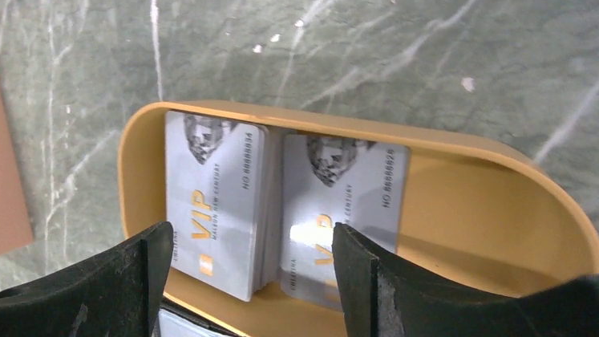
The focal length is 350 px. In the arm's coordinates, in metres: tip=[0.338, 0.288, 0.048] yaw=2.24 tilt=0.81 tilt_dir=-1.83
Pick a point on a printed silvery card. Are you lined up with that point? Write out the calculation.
Printed silvery card: at (342, 172)
Spot straight below the gripper: (267, 222)
Offset right in the image ≈ 0.029 m
Offset up in the image ≈ 0.023 m
Image right, in the arm's axes = (cos(yaw), sin(yaw)) = (cos(2.24), sin(2.24)) = (-0.620, 0.784)
Image up, in the arm's axes = (-sin(yaw), cos(yaw)) = (-0.784, -0.620)
Move = offset right × image right + offset up × image up = 0.029 × (-0.620, 0.784) + 0.023 × (-0.784, -0.620) = (-0.036, 0.008) m
Target = tip + move = (0.338, 0.288) + (-0.036, 0.008) = (0.302, 0.296) m
Distance to move = √((-0.036)² + 0.008²) = 0.037 m
Lined up (within 0.02 m)? 0.037 ≥ 0.02, so no
